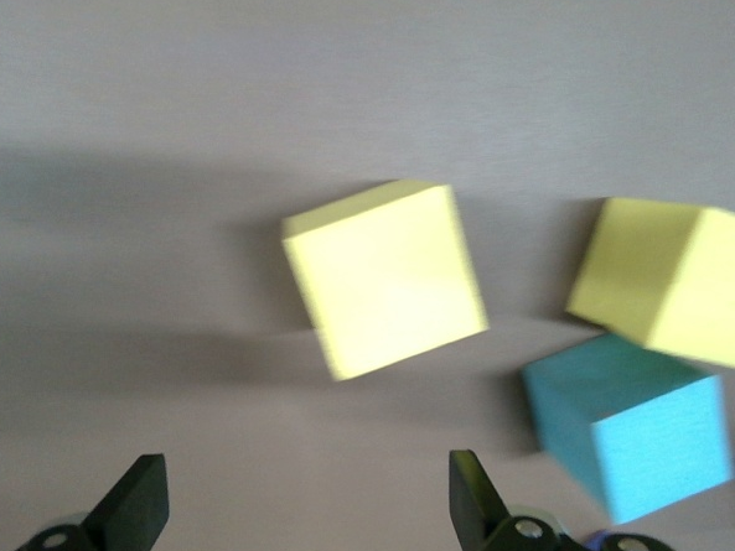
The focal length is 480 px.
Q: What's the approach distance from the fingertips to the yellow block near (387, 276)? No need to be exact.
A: 2 centimetres more.
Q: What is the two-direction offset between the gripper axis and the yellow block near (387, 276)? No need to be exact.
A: Move 3 centimetres right and 6 centimetres up.
